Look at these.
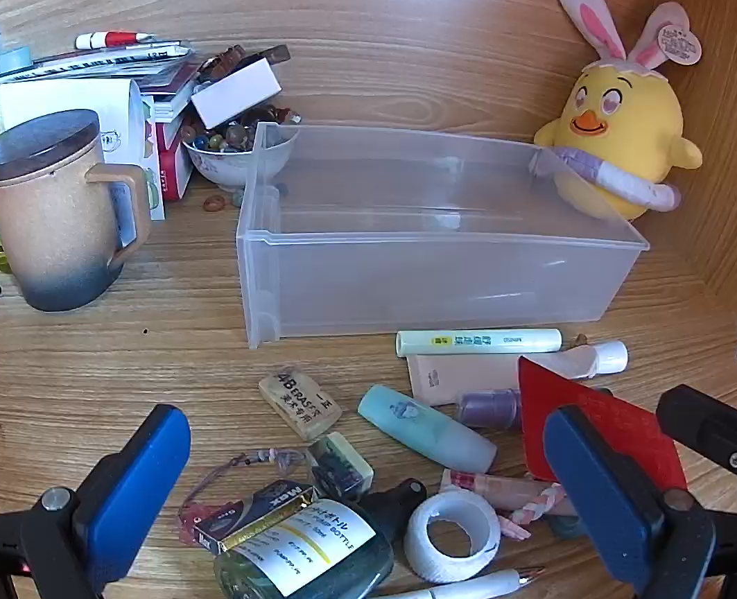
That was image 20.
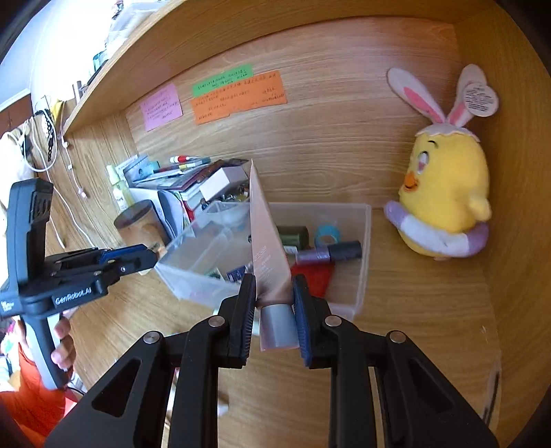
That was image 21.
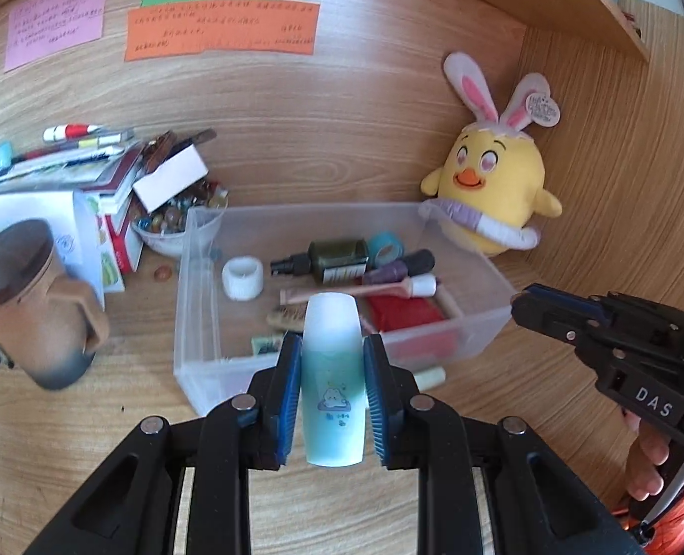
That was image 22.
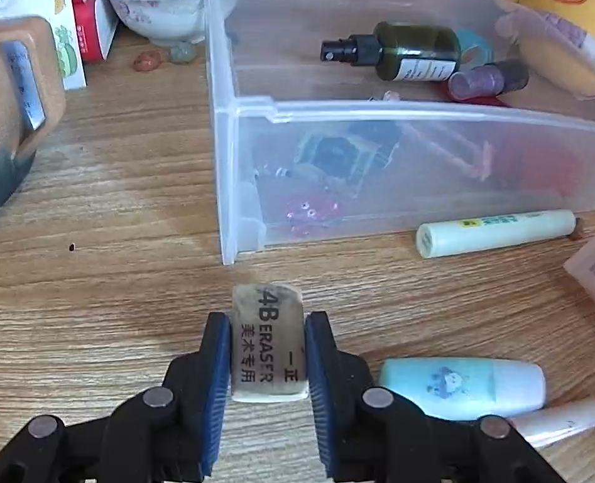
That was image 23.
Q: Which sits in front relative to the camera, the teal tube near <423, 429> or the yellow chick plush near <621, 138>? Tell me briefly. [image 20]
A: Should be the teal tube.
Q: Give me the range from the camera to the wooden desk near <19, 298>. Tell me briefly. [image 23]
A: Somewhere near 0.133 metres.
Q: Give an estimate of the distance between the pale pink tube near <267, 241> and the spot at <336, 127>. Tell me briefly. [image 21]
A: About 0.280 metres, straight-line.
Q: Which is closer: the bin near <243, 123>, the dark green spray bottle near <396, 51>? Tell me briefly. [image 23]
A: The bin is the nearer one.
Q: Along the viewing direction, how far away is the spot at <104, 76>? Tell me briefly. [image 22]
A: Maybe 0.199 metres.
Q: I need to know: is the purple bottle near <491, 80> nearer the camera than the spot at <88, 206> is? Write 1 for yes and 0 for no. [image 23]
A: 0
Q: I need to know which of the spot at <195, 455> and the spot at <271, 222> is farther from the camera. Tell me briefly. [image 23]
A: Probably the spot at <271, 222>.
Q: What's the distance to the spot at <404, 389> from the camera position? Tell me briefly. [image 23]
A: It's 0.124 metres away.
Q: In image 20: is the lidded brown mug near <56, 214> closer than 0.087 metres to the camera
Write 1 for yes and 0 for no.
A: 0
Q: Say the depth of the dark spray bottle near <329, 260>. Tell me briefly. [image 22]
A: 0.288 metres or so.
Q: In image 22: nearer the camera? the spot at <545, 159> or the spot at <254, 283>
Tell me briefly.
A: Should be the spot at <254, 283>.
